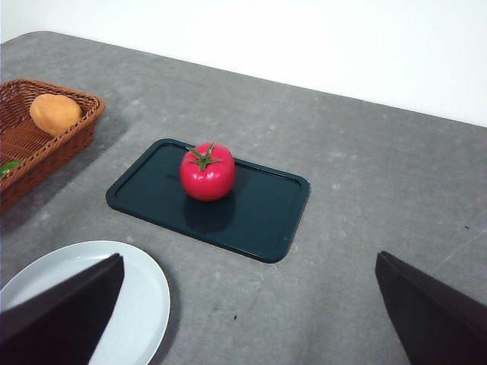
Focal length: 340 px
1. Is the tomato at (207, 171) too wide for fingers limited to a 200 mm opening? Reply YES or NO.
NO
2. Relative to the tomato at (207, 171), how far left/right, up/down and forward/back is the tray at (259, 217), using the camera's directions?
right: 69 mm / down: 63 mm / forward: 23 mm
